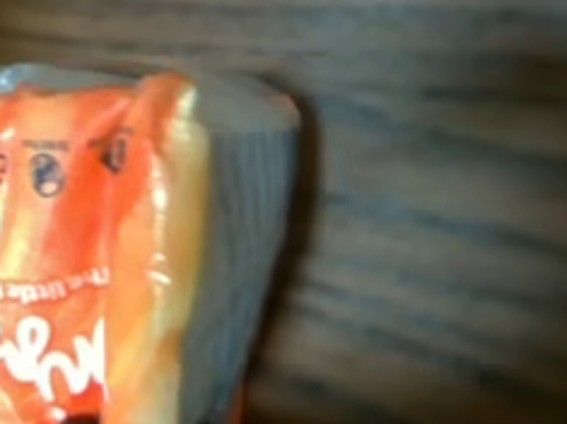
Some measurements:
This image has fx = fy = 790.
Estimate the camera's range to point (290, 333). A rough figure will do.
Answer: About 4 inches
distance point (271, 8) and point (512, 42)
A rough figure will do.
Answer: About 1 inch
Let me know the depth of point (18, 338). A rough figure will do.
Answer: About 4 inches
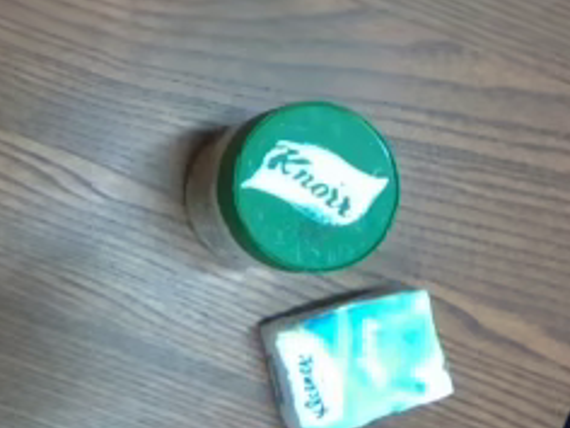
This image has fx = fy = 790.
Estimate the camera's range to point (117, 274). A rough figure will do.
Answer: About 14 inches
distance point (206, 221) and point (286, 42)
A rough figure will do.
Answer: About 4 inches
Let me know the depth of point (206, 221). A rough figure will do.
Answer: About 13 inches
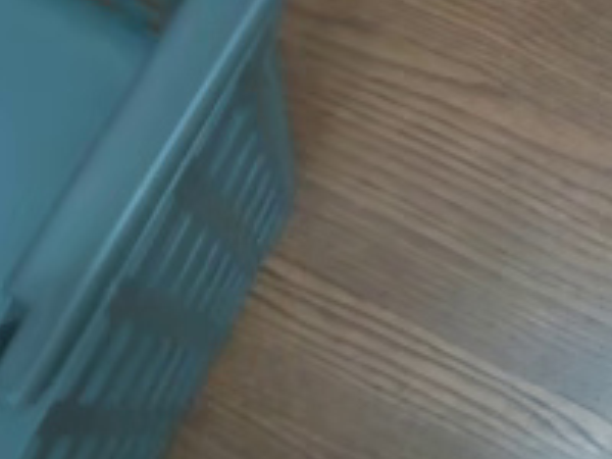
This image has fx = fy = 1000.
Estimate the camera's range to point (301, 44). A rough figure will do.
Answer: About 20 inches
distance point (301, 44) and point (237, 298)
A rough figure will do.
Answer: About 5 inches
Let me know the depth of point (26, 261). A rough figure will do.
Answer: About 8 inches
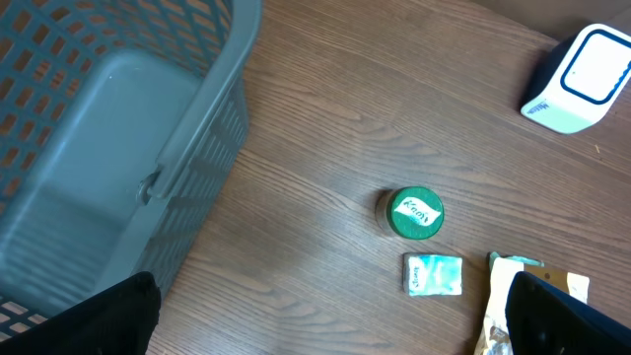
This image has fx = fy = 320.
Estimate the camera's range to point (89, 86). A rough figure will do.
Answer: About 17 inches
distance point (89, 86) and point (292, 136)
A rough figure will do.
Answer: About 11 inches
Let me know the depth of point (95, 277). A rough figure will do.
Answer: About 17 inches
